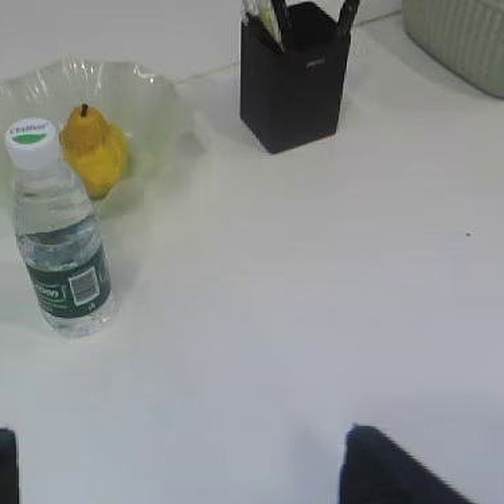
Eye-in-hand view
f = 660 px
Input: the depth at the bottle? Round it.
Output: About 44 cm
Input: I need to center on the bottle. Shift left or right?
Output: Left
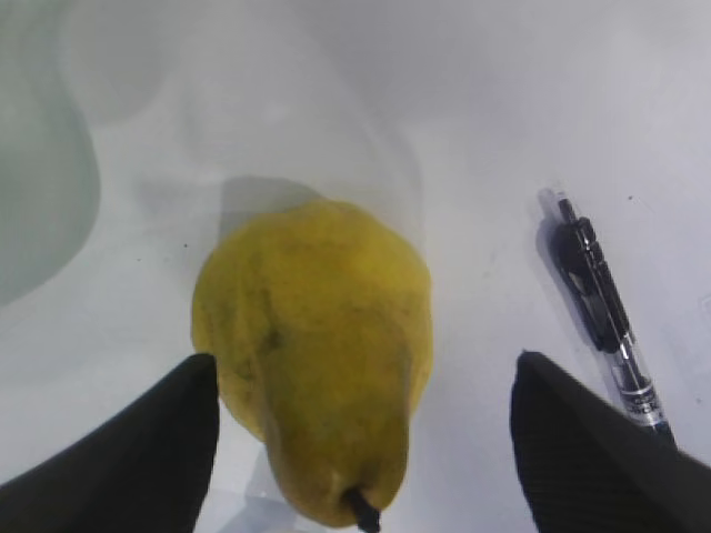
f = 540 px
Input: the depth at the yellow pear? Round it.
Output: About 12 cm
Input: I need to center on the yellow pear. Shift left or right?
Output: Left
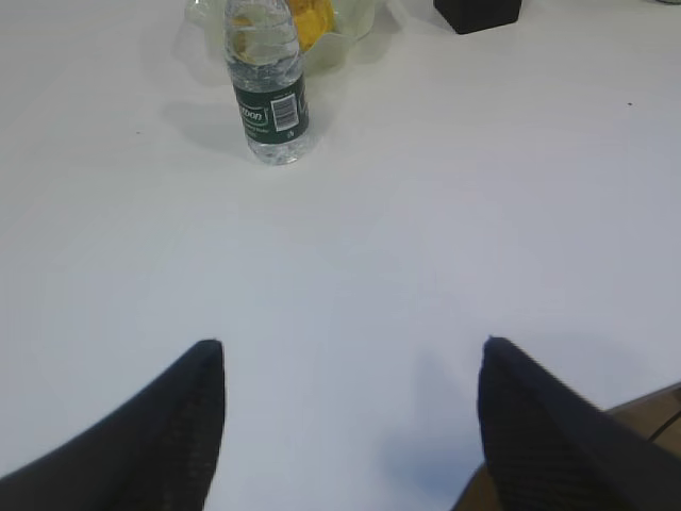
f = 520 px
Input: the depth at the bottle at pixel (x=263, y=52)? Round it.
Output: About 39 cm
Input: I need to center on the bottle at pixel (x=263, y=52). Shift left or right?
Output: Left
